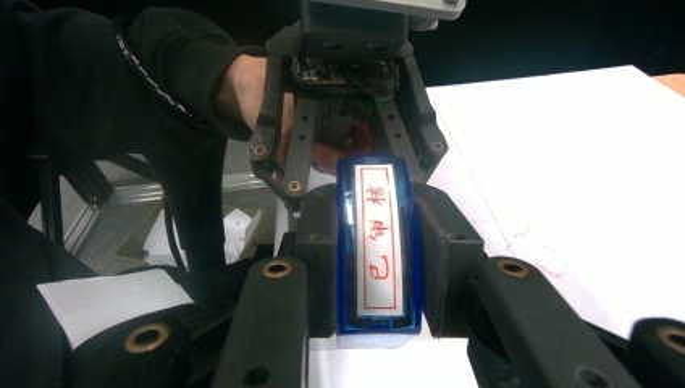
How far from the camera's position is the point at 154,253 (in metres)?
1.09

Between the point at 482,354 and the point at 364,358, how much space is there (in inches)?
7.26

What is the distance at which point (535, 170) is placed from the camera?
357 mm

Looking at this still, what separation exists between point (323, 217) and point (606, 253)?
0.30 metres

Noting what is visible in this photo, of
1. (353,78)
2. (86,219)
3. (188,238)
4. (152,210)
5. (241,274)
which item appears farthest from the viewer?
(86,219)

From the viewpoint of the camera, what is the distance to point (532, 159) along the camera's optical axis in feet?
1.21

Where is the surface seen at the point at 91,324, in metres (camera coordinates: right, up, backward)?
(-0.178, -0.093, -0.248)

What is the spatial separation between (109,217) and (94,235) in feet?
0.28

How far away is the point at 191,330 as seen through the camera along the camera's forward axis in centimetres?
6.5

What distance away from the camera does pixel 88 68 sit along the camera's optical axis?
27.0 centimetres

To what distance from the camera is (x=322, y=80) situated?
0.537 ft

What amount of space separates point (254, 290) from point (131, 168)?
4.831 feet

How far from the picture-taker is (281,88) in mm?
166

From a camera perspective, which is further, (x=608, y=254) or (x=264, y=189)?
(x=264, y=189)

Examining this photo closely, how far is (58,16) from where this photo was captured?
0.27 metres

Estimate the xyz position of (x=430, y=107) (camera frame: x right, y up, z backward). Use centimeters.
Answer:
(4.3, 4.1, -16.8)

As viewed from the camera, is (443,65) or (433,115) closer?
(433,115)
